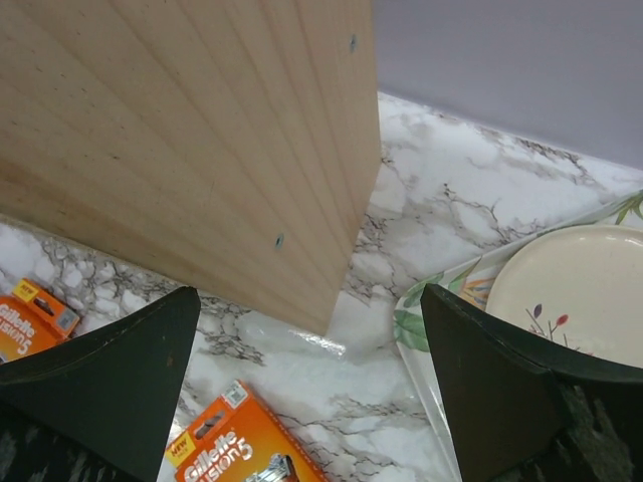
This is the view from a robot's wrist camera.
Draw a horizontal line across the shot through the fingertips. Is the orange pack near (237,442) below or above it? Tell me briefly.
In the shot, the orange pack near (237,442) is below the fingertips.
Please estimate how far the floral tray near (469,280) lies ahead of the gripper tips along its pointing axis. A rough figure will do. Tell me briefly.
Around 134 mm to go.
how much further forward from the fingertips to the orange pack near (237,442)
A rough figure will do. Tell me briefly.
Looks like 10 mm.
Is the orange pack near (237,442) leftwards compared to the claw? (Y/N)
Y
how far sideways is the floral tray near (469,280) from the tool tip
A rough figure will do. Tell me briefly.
Just about 147 mm to the right.
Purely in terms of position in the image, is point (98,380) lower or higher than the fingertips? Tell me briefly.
In the image, point (98,380) appears lower than the fingertips.
